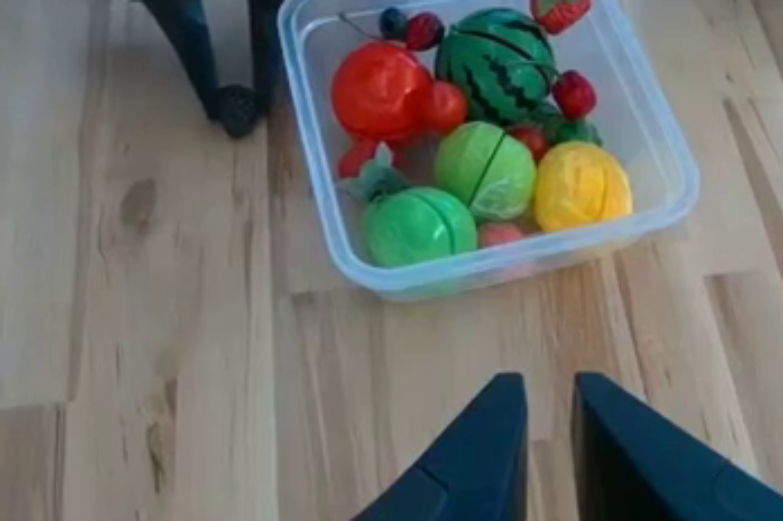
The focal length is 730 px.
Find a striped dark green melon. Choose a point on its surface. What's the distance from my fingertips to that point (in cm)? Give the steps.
Where the fingertips would meet: pixel (549, 402), depth ≈ 10.9 cm
Striped dark green melon: pixel (494, 57), depth ≈ 37.8 cm
Ahead = object depth − fingertip depth = 37.8 − 10.9 = 26.9 cm
Right of the fingertips ≈ -0.2 cm
Down from the fingertips ≈ -13.4 cm
Straight-line distance = √(ahead² + right² + down²) = √(26.9² + (-0.2)² + (-13.4)²) = 30.1 cm
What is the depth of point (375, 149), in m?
0.390
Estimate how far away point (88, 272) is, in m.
0.377
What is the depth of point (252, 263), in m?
0.387
